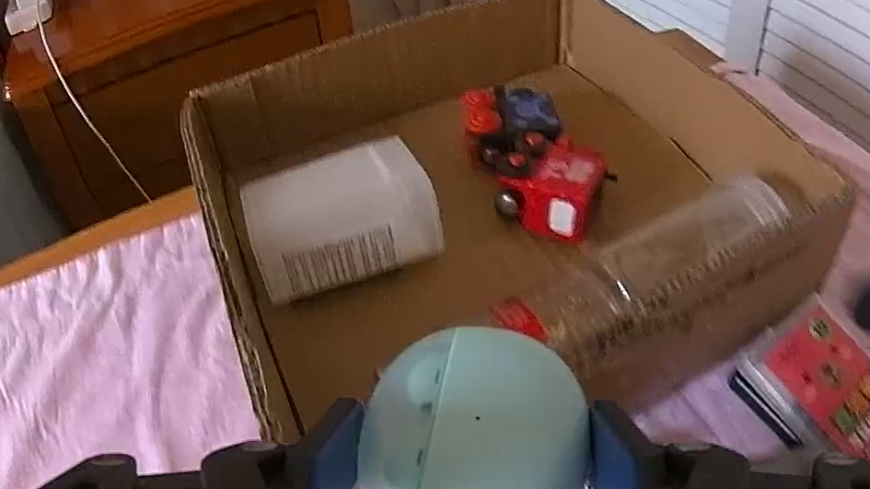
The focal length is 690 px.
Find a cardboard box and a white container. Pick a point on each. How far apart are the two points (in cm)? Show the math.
Cardboard box: at (779, 267), depth ≈ 25.5 cm
White container: at (342, 223), depth ≈ 28.8 cm
Difference in the image plane ≈ 17.8 cm
Depth difference = 28.8 − 25.5 = 3.3 cm
Straight-line distance = √(difference in the image plane² + depth difference²) = √(17.8² + 3.3²) = 18.1 cm
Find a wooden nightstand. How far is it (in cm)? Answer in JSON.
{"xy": [191, 20], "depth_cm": 76.2}
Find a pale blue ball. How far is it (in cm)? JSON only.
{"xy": [475, 425], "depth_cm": 13.6}
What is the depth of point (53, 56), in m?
0.708
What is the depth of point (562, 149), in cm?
33.5
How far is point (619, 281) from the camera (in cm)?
24.9
